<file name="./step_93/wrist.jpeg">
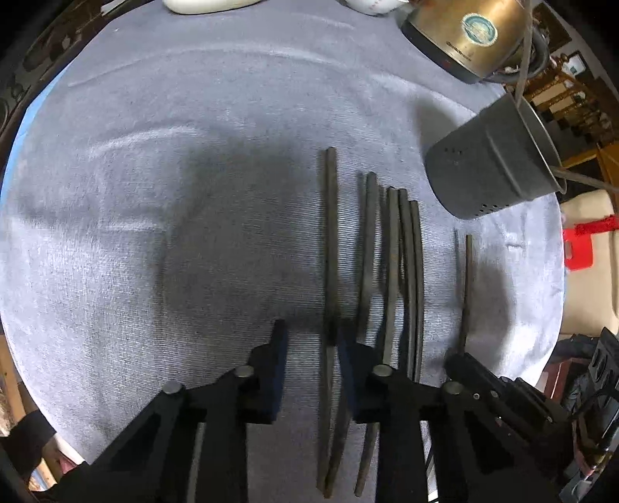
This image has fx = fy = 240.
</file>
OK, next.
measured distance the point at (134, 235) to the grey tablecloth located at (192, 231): 3 centimeters.
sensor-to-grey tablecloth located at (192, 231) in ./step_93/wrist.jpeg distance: 11 centimeters.
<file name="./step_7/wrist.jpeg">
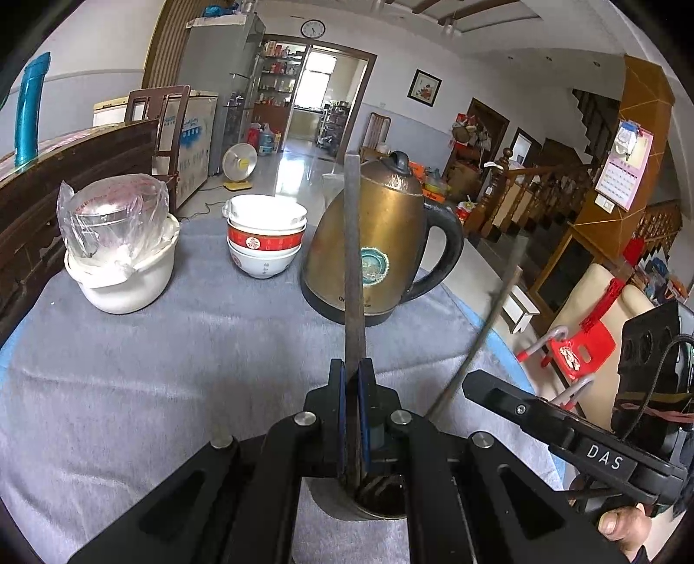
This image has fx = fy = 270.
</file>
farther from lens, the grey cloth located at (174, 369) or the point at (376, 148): The point at (376, 148).
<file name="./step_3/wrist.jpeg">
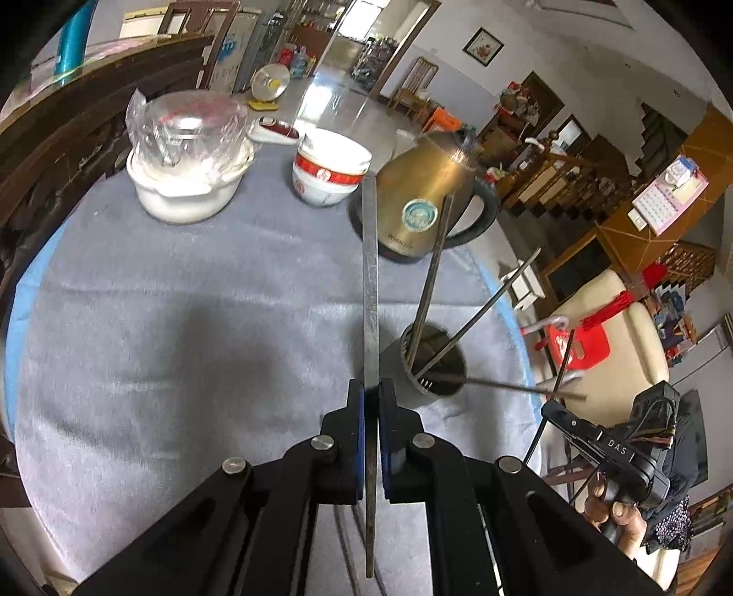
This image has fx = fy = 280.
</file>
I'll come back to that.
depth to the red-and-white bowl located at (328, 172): 37 centimeters.
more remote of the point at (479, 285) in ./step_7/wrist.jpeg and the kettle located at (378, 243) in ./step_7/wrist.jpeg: The point at (479, 285) in ./step_7/wrist.jpeg.
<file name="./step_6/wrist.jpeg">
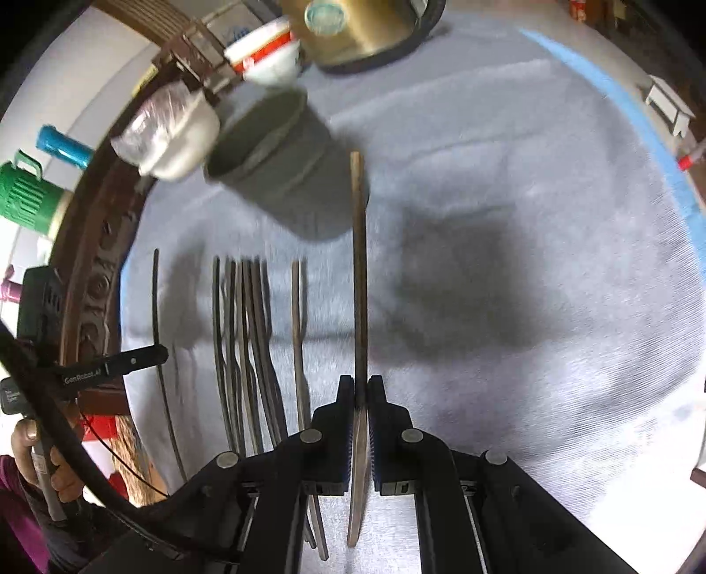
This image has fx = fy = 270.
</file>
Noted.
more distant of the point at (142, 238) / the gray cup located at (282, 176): The point at (142, 238).
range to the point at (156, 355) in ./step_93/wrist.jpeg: 10 centimeters.
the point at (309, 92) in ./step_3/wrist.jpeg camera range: 251 centimeters.
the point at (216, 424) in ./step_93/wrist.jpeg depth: 5 centimeters.
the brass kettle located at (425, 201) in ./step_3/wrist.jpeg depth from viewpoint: 38 centimeters.
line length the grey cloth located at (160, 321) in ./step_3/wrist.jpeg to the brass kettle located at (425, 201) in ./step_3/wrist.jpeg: 37 centimeters.
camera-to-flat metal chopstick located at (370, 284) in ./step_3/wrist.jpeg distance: 11 centimeters.
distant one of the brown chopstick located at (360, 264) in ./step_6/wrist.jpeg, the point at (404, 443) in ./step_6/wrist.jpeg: The brown chopstick located at (360, 264) in ./step_6/wrist.jpeg.
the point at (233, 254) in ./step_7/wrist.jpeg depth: 36 centimeters.
